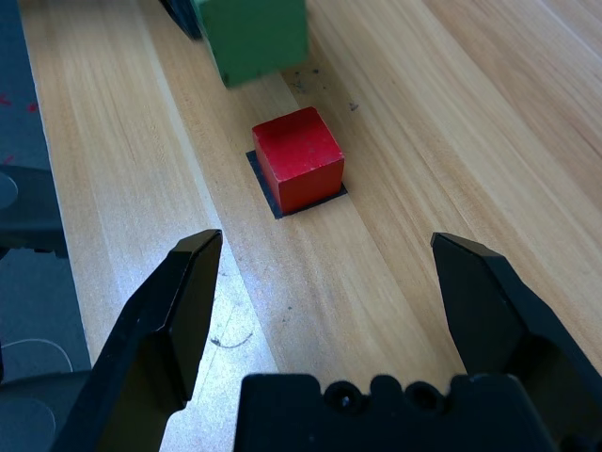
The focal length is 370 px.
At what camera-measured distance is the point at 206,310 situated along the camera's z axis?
0.108m

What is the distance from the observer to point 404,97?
0.270m

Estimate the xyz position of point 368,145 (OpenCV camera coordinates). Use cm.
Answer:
(5.0, -5.3, 25.3)

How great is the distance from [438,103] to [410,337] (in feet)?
0.551

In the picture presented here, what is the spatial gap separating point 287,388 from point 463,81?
282 millimetres

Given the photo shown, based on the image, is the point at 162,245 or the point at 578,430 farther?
the point at 162,245

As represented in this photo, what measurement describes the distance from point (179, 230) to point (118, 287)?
48mm

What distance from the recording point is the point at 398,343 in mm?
200

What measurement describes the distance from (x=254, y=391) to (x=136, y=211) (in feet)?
0.658

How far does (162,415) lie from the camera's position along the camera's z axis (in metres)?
0.083

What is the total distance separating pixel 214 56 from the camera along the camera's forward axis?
0.482 ft

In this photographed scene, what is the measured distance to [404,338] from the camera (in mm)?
201

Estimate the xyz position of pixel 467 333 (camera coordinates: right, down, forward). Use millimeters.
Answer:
(48, 31, 103)

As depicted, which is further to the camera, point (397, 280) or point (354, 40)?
point (354, 40)

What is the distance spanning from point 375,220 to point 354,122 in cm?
7.6

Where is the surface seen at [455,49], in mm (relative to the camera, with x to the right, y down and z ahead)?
(125, -136, 289)

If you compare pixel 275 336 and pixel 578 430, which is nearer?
pixel 578 430

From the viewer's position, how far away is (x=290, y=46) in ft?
0.513

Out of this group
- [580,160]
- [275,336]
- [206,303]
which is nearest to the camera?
[206,303]

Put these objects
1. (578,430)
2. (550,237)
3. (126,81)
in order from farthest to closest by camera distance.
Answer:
(126,81) → (550,237) → (578,430)

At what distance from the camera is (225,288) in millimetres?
214

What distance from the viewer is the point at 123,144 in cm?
25.7

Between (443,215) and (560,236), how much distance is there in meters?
0.070
